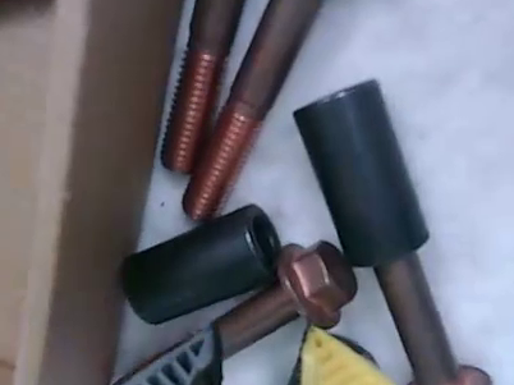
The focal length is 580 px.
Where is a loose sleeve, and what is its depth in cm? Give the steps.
Pixel: (198, 265)
Opposite edges: (125, 294), (277, 239)
Size in pixels = √((277 - 125)² + (294 - 239)²) = 162 px
Physical size ≈ 4.1 cm
Distance = focal length × physical size / size in pixels = 580 × 4.1 / 162 = 14.7 cm
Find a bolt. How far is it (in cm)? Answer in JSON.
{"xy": [312, 284], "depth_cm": 12.8}
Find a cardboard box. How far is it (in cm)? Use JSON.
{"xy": [83, 160], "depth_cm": 11.1}
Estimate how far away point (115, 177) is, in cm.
12.7
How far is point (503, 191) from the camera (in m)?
0.131
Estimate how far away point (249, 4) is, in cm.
13.2
